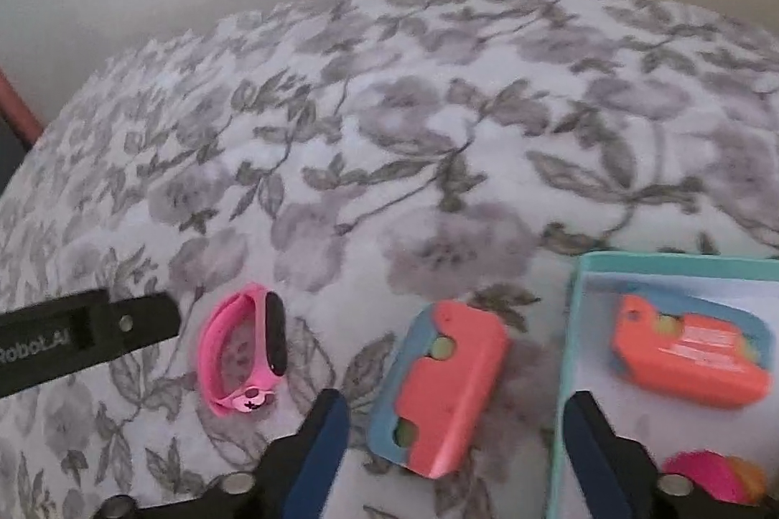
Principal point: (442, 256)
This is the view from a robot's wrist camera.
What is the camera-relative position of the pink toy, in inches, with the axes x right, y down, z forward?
(3.3, 2.5, 4.5)
